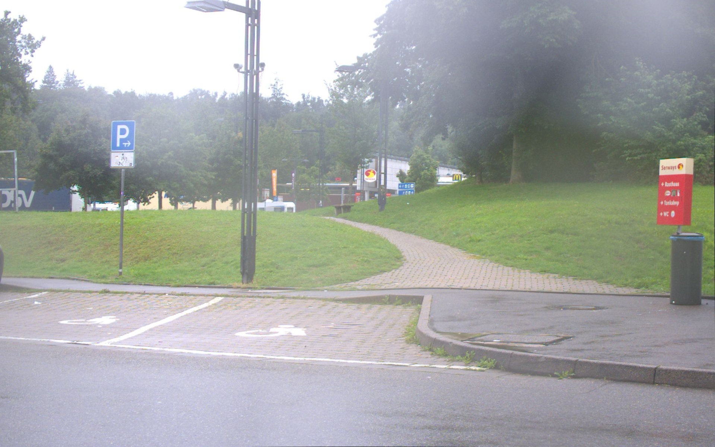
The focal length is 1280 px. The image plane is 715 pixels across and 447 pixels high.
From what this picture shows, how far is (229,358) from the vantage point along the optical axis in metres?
13.6

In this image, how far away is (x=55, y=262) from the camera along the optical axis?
28996 millimetres

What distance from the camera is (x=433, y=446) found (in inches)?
321

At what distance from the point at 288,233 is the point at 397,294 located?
894cm

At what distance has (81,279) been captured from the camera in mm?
24994

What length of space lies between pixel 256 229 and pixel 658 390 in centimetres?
1868

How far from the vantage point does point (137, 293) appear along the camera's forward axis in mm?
21958

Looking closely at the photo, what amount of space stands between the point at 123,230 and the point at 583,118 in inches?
945

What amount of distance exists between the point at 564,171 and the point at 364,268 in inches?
1095

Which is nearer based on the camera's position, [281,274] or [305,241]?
[281,274]

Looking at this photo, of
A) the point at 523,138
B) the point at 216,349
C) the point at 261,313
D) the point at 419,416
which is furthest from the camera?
the point at 523,138

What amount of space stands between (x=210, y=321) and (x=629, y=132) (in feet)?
89.9

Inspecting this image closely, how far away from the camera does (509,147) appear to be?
5121 centimetres

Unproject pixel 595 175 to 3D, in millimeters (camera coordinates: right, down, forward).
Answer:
(9271, -1675, 49225)

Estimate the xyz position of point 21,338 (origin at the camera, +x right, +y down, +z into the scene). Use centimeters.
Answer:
(-407, 144, 1555)

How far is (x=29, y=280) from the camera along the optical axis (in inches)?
967

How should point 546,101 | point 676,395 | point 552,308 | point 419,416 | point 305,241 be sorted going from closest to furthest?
1. point 419,416
2. point 676,395
3. point 552,308
4. point 305,241
5. point 546,101

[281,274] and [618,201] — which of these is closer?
[281,274]

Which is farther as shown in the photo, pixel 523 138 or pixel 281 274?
pixel 523 138

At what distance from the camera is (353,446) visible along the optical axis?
818cm

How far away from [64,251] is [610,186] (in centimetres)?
1870

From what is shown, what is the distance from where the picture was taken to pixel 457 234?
33812 millimetres

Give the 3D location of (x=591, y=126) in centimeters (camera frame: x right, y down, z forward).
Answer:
(907, -352, 4889)
